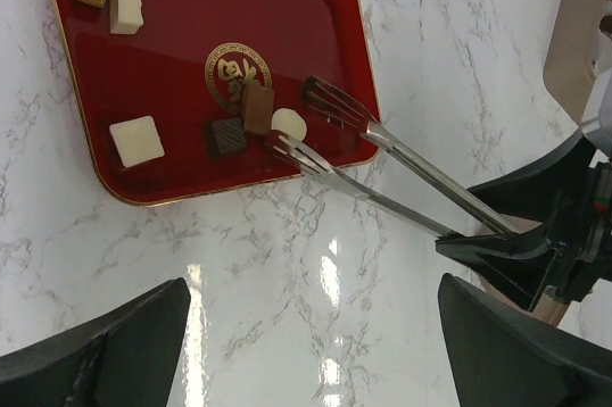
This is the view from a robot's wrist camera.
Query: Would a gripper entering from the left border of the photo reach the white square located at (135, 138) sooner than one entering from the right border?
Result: yes
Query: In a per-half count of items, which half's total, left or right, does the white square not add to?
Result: right
